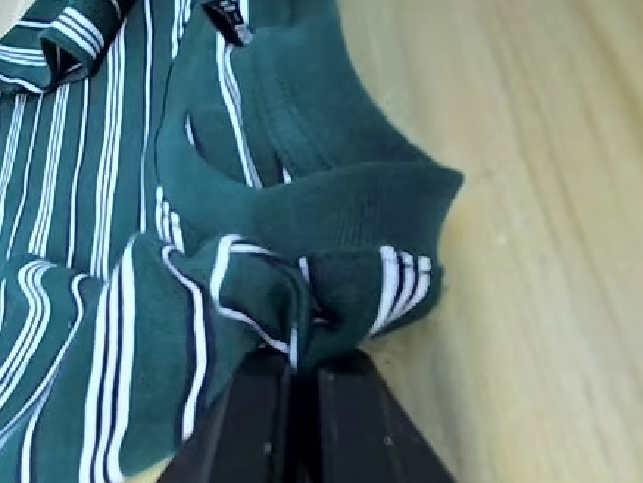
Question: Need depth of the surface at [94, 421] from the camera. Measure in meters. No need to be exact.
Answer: The camera is 0.11 m from the surface at [94, 421].

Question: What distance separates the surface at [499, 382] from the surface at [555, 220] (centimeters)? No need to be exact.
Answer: Best guess: 5 cm.

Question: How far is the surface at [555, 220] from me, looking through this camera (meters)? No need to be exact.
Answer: Roughly 0.12 m.

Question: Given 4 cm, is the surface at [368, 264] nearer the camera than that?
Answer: no

